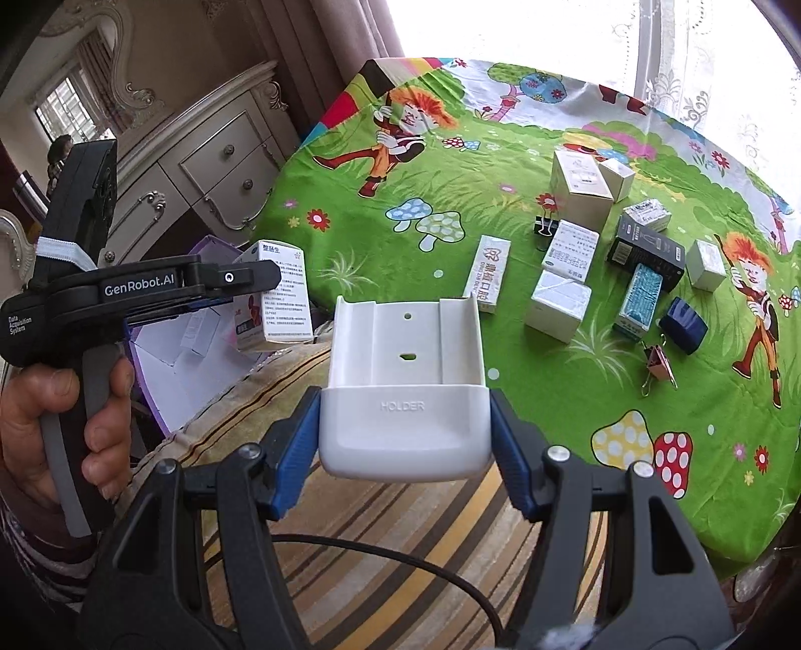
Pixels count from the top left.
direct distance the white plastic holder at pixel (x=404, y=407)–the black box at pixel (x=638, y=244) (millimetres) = 272
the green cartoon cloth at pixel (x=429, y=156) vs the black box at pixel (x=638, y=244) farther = green cartoon cloth
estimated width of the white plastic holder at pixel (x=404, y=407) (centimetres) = 6
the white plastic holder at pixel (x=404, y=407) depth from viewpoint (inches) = 4
